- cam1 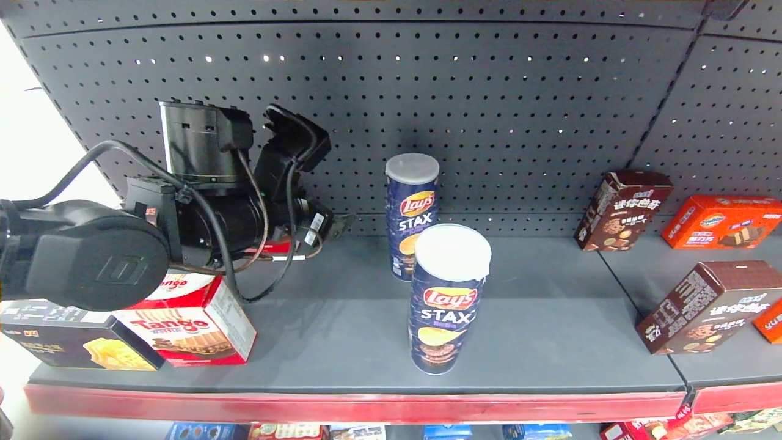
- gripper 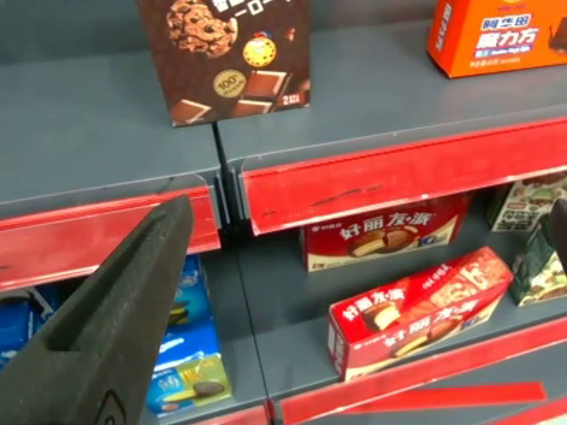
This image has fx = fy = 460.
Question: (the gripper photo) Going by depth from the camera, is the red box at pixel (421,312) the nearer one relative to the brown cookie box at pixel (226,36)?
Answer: no

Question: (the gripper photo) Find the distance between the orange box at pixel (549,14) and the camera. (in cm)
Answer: around 29.0 cm

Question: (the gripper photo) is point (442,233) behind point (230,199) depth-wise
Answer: yes

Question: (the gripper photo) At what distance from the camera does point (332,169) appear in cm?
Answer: around 26.8 cm

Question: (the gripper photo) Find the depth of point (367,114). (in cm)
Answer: around 28.8 cm

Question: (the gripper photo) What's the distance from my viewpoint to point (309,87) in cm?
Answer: around 28.3 cm

